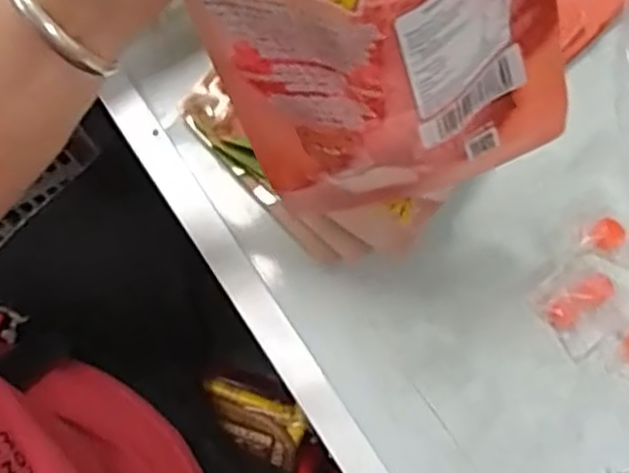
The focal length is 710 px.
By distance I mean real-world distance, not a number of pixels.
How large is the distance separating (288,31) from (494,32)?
83 millimetres

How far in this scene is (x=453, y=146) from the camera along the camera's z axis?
1.116 feet

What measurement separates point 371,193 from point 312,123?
75 millimetres

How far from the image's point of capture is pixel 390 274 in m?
0.470

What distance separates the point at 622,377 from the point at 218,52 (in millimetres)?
337

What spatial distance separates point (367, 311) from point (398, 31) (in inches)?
9.99

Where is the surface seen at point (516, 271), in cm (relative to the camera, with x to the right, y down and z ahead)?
(13.7, 2.4, 47.7)

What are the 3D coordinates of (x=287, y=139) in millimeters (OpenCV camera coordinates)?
(-12, -44, 334)

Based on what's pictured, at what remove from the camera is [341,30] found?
24.9 centimetres

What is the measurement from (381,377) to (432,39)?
0.857 feet

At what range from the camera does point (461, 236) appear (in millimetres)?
478

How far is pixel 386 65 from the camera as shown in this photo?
263mm

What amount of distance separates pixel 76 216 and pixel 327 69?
381 millimetres

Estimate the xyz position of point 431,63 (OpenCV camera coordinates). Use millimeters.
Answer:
(44, -63, 269)

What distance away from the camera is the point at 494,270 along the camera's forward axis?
477 mm

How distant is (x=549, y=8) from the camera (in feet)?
0.961

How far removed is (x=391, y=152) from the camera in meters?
0.329

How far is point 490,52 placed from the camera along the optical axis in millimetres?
299
